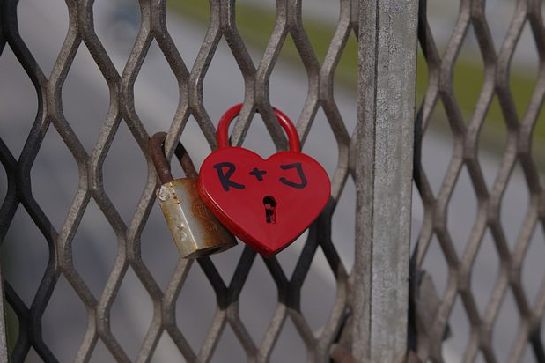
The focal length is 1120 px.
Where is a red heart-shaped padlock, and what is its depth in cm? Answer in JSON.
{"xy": [262, 188], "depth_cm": 50.3}
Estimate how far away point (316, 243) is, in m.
0.577
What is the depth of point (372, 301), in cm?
55.3
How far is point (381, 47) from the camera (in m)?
0.510
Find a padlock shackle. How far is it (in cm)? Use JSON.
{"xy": [279, 117], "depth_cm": 54.4}
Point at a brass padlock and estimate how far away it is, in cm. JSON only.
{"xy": [187, 206], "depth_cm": 50.2}
